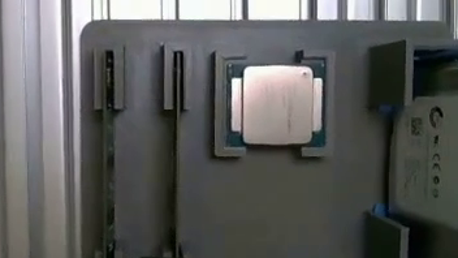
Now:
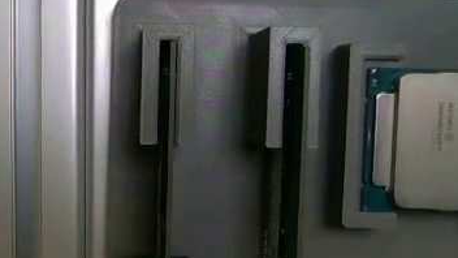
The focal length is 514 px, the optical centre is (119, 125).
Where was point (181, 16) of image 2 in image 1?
[121, 36]
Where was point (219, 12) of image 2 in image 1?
[143, 33]
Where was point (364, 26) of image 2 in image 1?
[229, 39]
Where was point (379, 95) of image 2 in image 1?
[233, 79]
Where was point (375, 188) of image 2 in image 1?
[233, 133]
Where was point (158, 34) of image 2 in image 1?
[103, 48]
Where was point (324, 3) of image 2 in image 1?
[205, 26]
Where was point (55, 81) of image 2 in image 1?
[49, 76]
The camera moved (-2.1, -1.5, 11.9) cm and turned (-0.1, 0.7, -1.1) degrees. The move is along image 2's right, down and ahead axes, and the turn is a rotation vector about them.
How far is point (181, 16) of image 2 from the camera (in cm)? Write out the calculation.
Same point in image 1: (121, 36)
Lens distortion: small
Corrected for the turn = (121, 36) rotated by (0.1, -0.7, 1.1) degrees = (116, 35)
Shift in x = 116 - 181 = -65 px
Pixels from centre = 116 - 119 = -3 px
Depth = (focal length · move right - pixels from centre · move ahead) / shift = (514 · (-2.1) - (-3) · 11.9) / (-65) = (-1079.4 - (-35.7)) / (-65) = -1043.7 / (-65) = 16.1 cm
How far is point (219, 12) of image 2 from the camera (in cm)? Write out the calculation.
Same point in image 1: (143, 33)
Lens distortion: small
Corrected for the turn = (143, 33) rotated by (0.1, -0.7, 1.1) degrees = (138, 33)
Shift in x = 138 - 219 = -81 px
Pixels from centre = 138 - 119 = 19 px
Depth = (focal length · move right - pixels from centre · move ahead) / shift = (514 · (-2.1) - 19 · 11.9) / (-81) = (-1079.4 - 226.1) / (-81) = -1305.5 / (-81) = 16.1 cm
